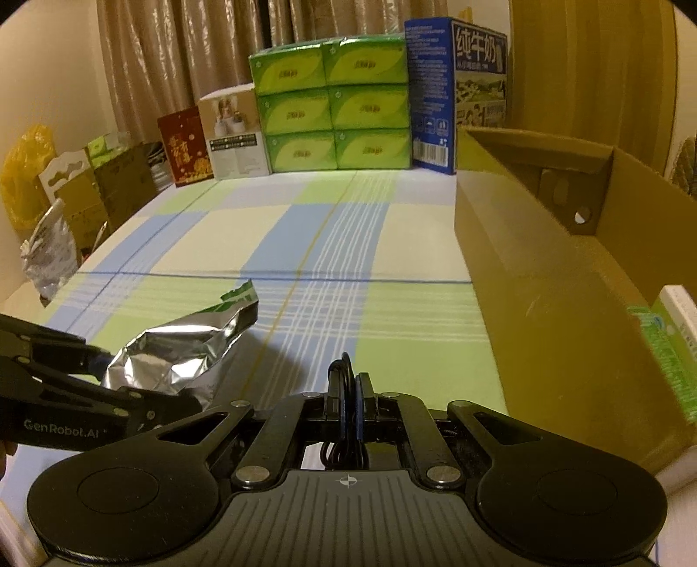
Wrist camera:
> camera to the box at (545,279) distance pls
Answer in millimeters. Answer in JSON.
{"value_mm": 137}
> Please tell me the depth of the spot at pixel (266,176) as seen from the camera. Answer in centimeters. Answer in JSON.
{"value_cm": 59.6}
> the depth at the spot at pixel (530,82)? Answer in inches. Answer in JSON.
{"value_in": 19.1}
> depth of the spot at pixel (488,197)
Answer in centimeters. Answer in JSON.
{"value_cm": 21.8}
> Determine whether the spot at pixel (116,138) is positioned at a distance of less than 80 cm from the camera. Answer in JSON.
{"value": false}
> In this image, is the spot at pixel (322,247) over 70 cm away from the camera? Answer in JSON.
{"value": false}
